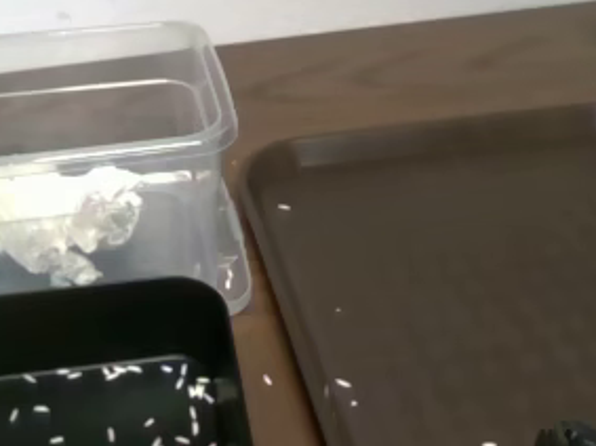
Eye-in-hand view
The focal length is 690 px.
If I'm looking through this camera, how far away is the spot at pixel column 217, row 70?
I'd say 12.7 in.
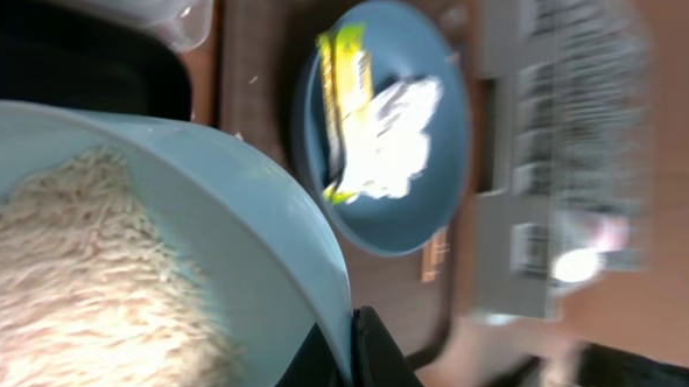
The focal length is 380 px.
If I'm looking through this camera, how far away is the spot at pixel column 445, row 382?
I'd say 18.1 in.
